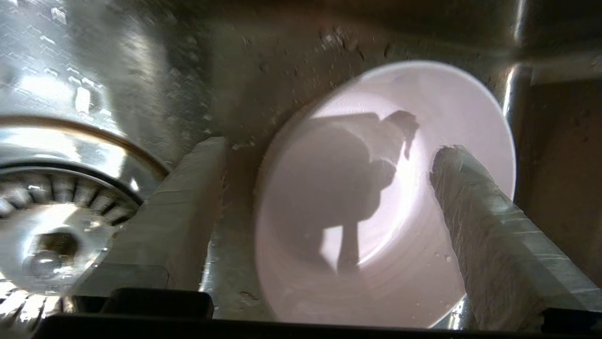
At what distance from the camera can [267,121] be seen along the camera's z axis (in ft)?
0.516

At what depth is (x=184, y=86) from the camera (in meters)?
0.140

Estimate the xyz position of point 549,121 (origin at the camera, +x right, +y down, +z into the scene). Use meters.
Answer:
(0.142, -0.028, 0.173)

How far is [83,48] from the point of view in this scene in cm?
11.7

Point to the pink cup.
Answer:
(376,197)

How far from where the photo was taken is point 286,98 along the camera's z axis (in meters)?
0.157

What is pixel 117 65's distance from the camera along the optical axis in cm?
12.6

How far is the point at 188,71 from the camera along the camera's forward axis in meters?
0.139

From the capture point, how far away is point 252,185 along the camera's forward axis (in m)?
0.158

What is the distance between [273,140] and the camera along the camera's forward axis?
0.158 meters

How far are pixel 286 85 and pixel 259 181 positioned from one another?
5.1 centimetres

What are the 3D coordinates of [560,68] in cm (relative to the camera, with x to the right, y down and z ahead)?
(14.5, -5.7, 16.8)
